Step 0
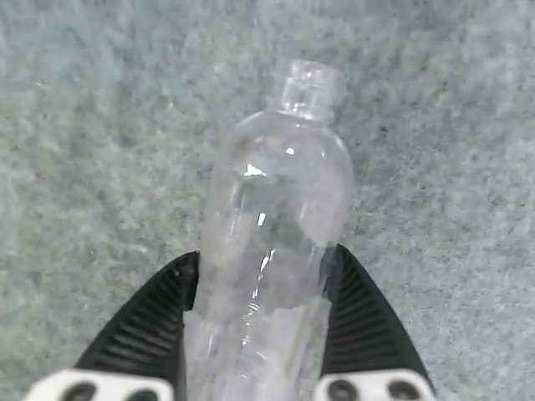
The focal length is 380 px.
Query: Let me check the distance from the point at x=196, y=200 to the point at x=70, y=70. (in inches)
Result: 2 inches
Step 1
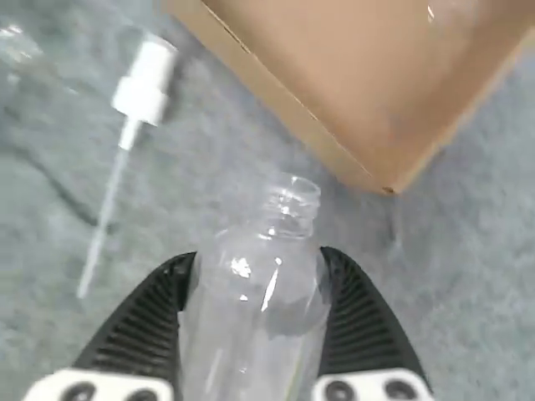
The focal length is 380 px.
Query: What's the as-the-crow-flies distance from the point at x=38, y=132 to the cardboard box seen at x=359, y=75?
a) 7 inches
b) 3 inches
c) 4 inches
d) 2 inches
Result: a
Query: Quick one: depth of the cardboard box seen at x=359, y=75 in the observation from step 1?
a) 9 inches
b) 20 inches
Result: a
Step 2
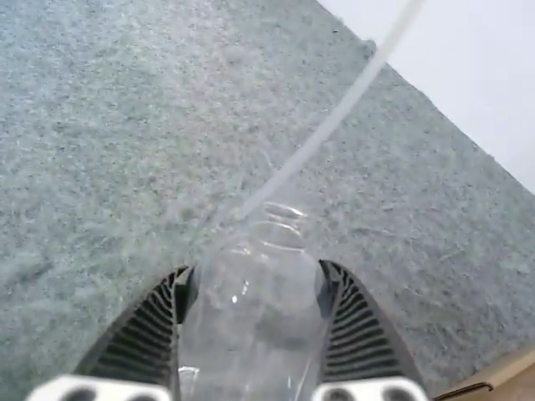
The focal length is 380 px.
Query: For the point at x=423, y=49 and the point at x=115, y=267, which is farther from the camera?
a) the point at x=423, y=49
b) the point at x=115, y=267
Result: a
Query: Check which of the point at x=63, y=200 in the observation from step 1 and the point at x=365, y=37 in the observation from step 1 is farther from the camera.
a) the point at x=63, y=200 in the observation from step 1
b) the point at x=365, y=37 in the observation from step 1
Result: b
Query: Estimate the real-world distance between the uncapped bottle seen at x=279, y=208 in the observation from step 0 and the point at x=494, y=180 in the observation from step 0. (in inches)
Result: 3 inches
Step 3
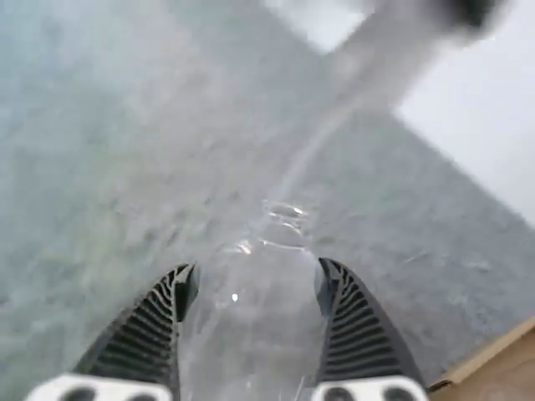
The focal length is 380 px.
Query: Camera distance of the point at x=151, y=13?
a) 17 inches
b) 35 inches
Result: a
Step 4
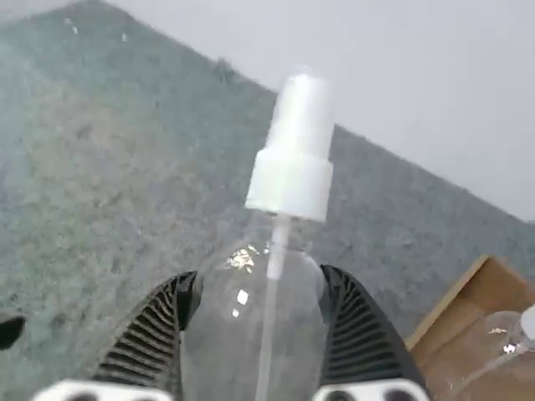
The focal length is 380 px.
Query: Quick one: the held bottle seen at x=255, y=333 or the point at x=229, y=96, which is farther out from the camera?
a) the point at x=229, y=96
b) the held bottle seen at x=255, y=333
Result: a
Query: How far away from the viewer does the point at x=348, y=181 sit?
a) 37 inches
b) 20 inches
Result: b
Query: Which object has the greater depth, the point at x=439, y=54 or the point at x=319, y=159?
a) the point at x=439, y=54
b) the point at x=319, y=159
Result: a
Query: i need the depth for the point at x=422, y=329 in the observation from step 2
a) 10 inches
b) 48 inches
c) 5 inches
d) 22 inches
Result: a
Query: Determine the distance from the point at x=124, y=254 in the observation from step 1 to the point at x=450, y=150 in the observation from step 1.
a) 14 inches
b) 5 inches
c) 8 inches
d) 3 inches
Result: c
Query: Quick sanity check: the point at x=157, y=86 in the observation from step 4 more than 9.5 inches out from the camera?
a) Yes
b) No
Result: a
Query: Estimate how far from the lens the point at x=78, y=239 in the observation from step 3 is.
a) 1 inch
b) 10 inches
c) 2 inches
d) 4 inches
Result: b
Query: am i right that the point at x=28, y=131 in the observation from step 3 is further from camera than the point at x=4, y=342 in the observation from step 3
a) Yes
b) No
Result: a
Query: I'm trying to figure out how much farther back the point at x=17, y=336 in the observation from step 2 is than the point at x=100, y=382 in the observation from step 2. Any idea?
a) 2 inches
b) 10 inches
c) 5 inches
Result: c
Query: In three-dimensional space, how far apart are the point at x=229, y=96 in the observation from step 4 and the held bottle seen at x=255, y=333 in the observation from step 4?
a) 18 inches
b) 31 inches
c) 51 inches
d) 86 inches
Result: a
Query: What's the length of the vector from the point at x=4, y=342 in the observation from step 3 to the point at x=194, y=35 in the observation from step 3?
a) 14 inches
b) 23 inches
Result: a
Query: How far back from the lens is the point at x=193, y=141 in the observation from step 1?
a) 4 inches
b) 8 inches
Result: b
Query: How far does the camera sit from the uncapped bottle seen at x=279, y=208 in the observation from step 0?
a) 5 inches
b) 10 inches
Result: a
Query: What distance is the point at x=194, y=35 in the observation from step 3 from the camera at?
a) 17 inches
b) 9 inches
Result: a
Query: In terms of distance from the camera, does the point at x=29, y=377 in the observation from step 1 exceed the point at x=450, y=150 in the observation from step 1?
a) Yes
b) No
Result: b
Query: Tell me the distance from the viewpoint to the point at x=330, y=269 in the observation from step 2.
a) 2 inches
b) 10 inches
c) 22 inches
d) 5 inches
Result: d
